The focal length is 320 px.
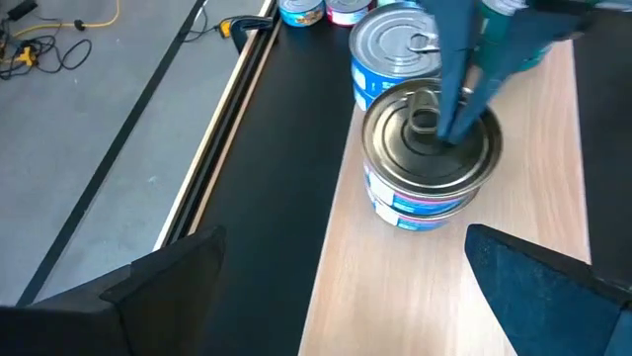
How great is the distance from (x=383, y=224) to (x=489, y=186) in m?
0.094

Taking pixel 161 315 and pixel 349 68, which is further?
pixel 349 68

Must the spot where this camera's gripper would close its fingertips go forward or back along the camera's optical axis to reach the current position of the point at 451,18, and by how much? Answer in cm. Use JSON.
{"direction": "forward", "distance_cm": 4.7}

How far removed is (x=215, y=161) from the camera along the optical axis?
0.476 m

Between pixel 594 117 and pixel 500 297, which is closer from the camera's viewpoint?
pixel 500 297

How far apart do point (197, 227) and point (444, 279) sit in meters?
0.331

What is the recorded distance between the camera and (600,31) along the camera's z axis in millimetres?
479

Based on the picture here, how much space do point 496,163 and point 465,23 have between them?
8.2 cm

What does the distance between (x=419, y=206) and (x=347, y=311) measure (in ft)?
0.330

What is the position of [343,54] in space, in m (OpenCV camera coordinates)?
(0.041, -0.209, 0.529)

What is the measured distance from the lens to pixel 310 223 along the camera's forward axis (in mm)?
421

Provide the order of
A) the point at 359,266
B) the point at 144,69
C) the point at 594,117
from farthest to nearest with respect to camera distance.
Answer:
the point at 144,69, the point at 594,117, the point at 359,266

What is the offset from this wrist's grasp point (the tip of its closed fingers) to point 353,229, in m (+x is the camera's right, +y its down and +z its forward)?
(0.019, 0.022, 0.158)

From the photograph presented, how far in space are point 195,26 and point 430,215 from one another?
2.044 metres

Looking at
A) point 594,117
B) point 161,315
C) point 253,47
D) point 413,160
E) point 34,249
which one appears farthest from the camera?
point 34,249

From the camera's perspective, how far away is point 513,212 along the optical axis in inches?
10.02

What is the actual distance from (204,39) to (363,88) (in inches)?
71.68

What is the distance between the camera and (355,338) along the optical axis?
9.17 inches

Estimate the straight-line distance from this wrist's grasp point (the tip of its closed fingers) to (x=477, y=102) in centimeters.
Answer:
11.3

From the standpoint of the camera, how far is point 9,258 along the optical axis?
1.432 m

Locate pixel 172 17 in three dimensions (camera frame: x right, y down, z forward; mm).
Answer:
(-884, -988, 1915)

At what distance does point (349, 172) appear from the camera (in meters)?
0.288

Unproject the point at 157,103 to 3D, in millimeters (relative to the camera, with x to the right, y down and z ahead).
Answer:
(-843, -406, 1664)

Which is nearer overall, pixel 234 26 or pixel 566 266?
pixel 566 266

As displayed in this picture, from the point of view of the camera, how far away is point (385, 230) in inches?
10.39

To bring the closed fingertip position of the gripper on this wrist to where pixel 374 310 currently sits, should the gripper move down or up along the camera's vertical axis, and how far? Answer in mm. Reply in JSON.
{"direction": "down", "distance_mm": 78}

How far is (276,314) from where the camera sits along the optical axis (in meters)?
0.382
